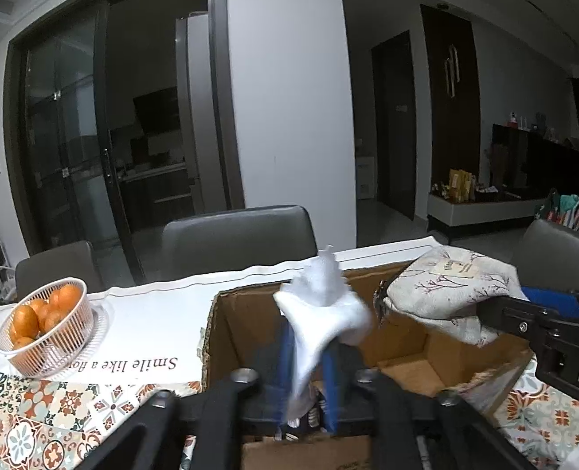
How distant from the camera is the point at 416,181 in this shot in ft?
8.42

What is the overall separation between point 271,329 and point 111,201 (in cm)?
148.8

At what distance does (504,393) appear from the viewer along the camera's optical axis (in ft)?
0.44

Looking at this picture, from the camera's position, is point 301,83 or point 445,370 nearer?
point 445,370

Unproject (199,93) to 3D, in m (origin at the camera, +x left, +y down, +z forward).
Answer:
(0.488, -0.763, 1.265)

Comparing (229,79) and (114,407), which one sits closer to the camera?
(114,407)

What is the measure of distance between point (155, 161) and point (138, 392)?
3546 mm

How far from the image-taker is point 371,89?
3.10 m

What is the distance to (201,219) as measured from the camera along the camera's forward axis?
0.61 metres

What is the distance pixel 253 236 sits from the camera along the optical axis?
61.2cm

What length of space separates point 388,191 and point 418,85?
4.697ft

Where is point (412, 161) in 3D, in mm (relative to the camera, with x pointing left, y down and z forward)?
(-1273, -794, 2593)

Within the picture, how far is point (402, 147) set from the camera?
2.72m

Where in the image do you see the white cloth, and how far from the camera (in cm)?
(323,308), 10.5 cm

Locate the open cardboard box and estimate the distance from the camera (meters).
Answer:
(401,348), 0.287 meters

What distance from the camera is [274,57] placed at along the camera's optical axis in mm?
1115

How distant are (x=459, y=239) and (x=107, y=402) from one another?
260.0cm

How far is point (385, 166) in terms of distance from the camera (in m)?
3.22
